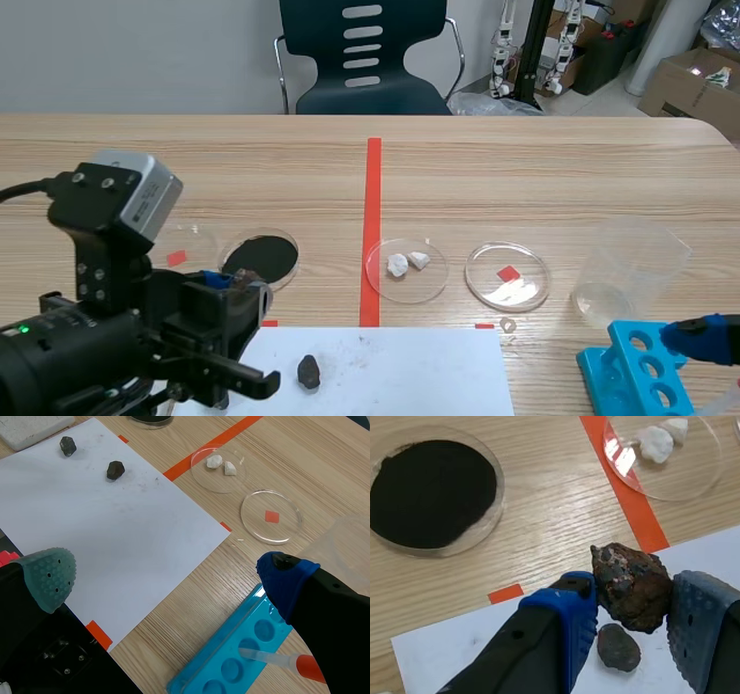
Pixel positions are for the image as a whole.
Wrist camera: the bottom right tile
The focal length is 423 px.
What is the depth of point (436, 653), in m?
0.231
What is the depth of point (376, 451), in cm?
26.6
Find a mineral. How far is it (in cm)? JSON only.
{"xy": [631, 587], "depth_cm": 14.3}
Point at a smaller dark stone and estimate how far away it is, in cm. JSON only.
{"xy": [617, 648], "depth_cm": 23.3}
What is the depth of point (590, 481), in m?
0.287
